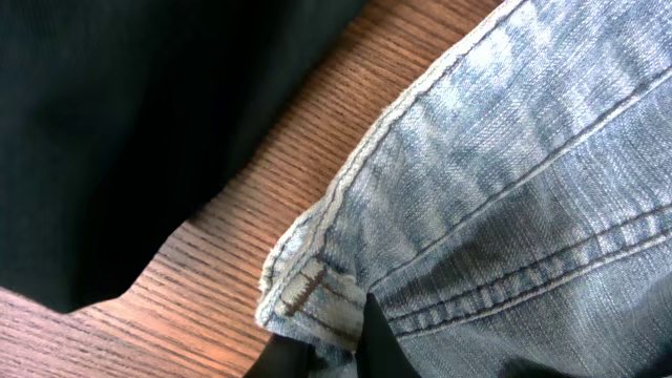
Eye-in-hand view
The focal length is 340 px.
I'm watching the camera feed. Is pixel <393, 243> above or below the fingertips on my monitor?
Above.

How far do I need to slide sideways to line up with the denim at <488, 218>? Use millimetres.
Right: 44 mm.

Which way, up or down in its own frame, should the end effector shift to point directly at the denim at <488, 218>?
Up.

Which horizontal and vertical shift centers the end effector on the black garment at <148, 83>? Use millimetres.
Left: 28 mm, then up: 64 mm.

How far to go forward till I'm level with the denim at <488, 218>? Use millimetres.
13 mm.

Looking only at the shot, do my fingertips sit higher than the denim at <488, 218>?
No.

